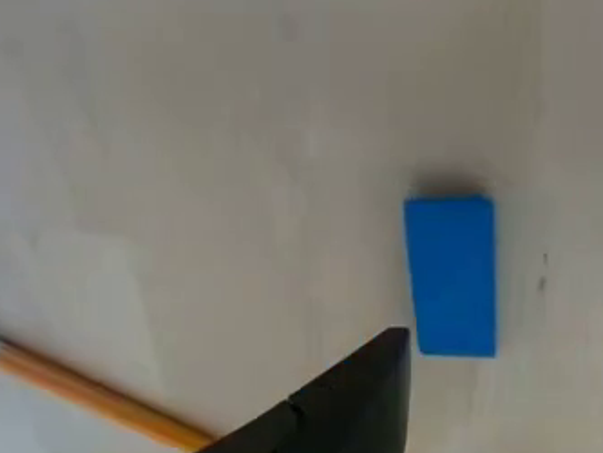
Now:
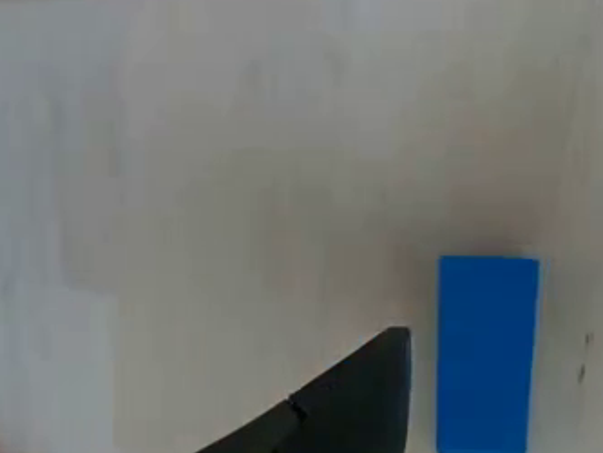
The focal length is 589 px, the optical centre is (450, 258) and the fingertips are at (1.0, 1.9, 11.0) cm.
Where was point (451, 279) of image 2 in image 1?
[416, 221]
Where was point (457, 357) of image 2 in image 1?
[425, 286]
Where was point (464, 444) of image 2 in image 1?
[442, 345]
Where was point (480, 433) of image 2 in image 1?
[456, 336]
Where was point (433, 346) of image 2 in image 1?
[406, 275]
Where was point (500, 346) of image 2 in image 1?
[462, 275]
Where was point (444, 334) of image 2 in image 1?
[415, 264]
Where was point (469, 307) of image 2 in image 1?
[431, 244]
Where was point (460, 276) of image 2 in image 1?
[424, 218]
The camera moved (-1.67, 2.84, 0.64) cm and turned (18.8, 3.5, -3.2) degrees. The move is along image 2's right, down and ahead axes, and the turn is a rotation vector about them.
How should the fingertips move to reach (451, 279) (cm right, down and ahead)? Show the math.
In image 1: (416, 221)
Lens distortion: small
Without the rotation = (416, 221) rotated by (-18.8, -3.5, 3.2) degrees = (374, 415)
Parallax in y = 415 - 279 = 136 px
Pixels from centre = 415 - 258 = 157 px
Depth = (focal length · move down - pixels from centre · move ahead) / parallax = (589 · 2.84 - 157 · 0.64) / 136 = (1672.76 - 100.48) / 136 = 1572.28 / 136 = 11.6 cm
Right of the camera = (x - centre x) · depth / focal length = (451 - 450) · 11.6 / 589 = 0.0 cm
Down from the camera = (y - centre y) · depth / focal length = (279 - 258) · 11.6 / 589 = 0.4 cm
Offset = (right, down, depth) - fingertips = (0.0, 0.4, 11.6) - (1.0, 1.9, 11.0) = (-1.0, -1.5, 0.6) cm
Between the fingers? maybe
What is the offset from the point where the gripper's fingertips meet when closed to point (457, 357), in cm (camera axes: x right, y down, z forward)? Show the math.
In image 1: (425, 286)
Lens distortion: small
Without the rotation = (425, 286) rotated by (-18.8, -3.5, 3.2) degrees = (378, 488)
Parallax in y = 488 - 357 = 131 px
Pixels from centre = 488 - 258 = 230 px
Depth = (focal length · move down - pixels from centre · move ahead) / parallax = (589 · 2.84 - 230 · 0.64) / 131 = (1672.76 - 147.2) / 131 = 1525.56 / 131 = 11.6 cm
Right of the camera = (x - centre x) · depth / focal length = (457 - 450) · 11.6 / 589 = 0.1 cm
Down from the camera = (y - centre y) · depth / focal length = (357 - 258) · 11.6 / 589 = 1.9 cm
Offset = (right, down, depth) - fingertips = (0.1, 1.9, 11.6) - (1.0, 1.9, 11.0) = (-0.9, 0.0, 0.6) cm
Between the fingers? maybe
